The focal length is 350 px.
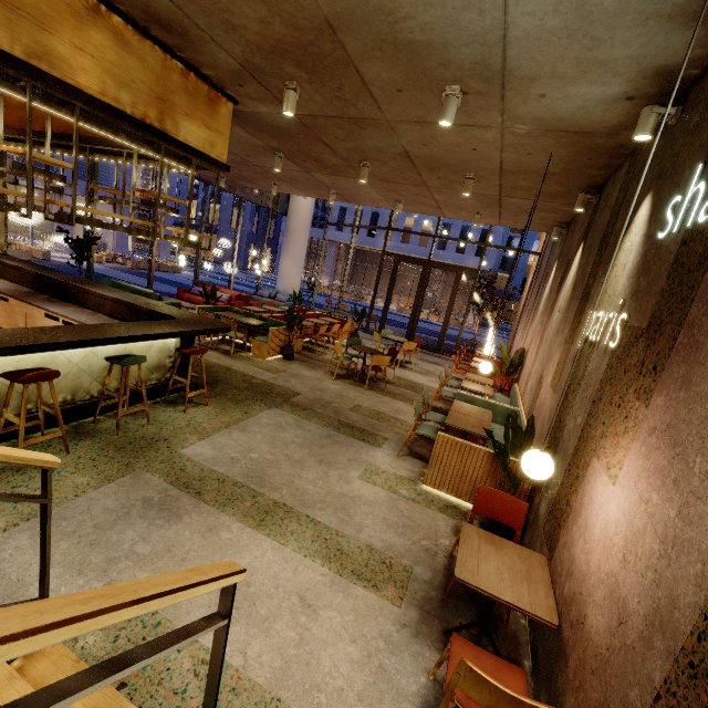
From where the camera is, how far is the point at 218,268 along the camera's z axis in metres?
41.3

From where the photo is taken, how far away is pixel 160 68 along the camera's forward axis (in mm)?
4203

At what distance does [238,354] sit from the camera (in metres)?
8.73

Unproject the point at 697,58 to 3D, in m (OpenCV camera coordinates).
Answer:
(2.57, -2.21, 2.64)

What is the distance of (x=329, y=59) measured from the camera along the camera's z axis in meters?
3.70

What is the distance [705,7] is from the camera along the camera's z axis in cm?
178

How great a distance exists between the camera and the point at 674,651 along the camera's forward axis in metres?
1.35

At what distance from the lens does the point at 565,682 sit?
6.83ft

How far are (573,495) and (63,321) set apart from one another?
7692 mm

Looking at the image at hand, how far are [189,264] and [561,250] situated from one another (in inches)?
1459

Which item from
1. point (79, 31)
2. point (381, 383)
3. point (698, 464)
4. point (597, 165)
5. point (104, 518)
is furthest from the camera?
point (381, 383)

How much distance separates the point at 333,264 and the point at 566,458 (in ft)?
138

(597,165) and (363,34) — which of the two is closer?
(363,34)

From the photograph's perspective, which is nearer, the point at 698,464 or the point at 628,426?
the point at 698,464

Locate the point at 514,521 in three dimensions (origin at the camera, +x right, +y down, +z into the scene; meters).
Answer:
(1.48, 1.54, 3.26)

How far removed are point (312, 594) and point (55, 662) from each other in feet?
5.27

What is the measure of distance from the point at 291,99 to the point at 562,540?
5.43m

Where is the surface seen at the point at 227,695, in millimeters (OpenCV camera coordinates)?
(-751, 2022, 2098)

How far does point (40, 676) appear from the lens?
6.14ft

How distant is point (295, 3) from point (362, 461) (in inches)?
196

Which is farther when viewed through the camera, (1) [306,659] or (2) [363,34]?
(2) [363,34]

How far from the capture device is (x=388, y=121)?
4836 mm

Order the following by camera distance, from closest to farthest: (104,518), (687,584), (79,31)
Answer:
1. (687,584)
2. (104,518)
3. (79,31)
